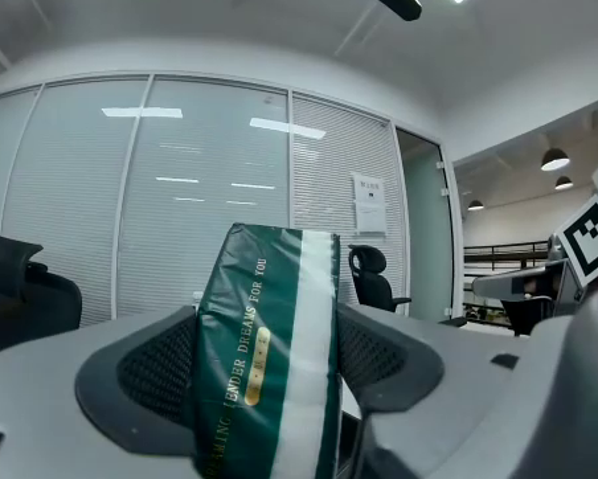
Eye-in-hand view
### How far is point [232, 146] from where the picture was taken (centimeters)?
117.1 centimeters from the camera.

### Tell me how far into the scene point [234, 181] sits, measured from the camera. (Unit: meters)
1.175 meters from the camera.

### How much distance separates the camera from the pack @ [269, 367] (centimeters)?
Close to 7.7 centimeters.

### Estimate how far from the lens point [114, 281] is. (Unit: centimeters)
87.1 centimeters, roughly.

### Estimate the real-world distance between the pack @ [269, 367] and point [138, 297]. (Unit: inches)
About 50.8 inches.

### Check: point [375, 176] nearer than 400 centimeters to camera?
yep

